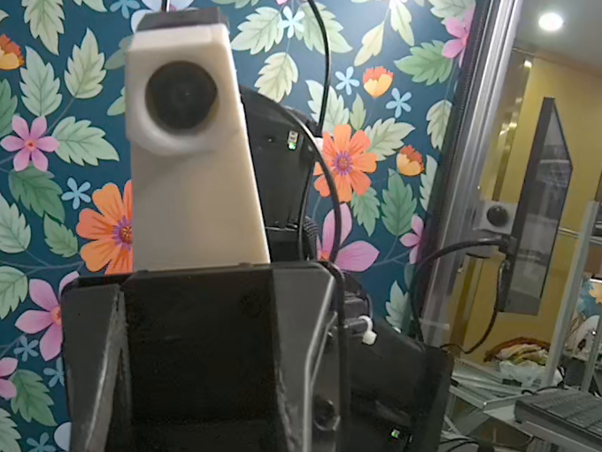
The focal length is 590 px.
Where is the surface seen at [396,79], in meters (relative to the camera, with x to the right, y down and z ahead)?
(0.110, -0.168, 0.794)

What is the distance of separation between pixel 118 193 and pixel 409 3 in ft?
1.396

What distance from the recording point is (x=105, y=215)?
685mm

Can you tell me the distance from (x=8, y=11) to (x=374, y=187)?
47.9 cm

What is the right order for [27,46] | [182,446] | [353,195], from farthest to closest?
[353,195]
[27,46]
[182,446]

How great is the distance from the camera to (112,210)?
68.8 centimetres

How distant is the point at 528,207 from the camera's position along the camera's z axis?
2.150 feet

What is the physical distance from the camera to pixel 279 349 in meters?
0.167

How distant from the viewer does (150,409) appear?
0.673 feet

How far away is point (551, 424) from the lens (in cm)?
65.8

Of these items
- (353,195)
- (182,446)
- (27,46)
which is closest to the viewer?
(182,446)

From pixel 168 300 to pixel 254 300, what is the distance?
3.0 centimetres

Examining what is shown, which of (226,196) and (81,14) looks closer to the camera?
(226,196)

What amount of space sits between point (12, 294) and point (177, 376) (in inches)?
21.23

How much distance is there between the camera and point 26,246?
65.8 cm

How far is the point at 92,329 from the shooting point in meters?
0.184

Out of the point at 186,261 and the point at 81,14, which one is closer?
the point at 186,261

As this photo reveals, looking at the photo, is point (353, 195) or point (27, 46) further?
point (353, 195)

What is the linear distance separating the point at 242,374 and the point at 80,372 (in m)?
0.060

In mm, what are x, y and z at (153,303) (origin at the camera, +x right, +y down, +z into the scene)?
(-53, 26, 201)

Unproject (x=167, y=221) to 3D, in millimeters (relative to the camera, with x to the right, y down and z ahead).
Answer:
(-49, -1, 210)

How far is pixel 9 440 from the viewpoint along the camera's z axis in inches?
25.91

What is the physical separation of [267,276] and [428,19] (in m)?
0.671
